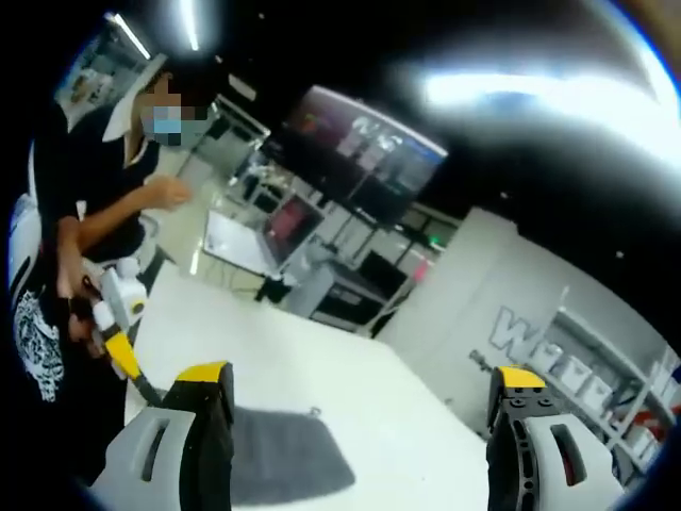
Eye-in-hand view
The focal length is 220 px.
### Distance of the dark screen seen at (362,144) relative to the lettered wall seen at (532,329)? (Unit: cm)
~264 cm

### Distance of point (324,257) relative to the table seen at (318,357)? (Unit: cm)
~194 cm

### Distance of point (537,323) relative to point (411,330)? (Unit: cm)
~164 cm

